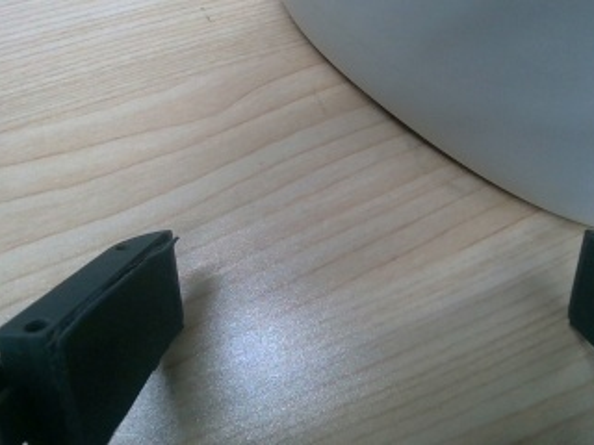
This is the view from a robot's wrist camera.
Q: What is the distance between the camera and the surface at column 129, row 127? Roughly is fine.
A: About 12 centimetres
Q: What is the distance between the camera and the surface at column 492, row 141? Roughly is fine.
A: About 10 centimetres
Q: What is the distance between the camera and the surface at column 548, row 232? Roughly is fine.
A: About 10 centimetres
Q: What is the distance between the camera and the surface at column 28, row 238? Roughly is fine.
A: About 11 centimetres
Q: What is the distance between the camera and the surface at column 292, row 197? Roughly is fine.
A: About 11 centimetres
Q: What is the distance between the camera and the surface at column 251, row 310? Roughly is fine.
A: About 10 centimetres
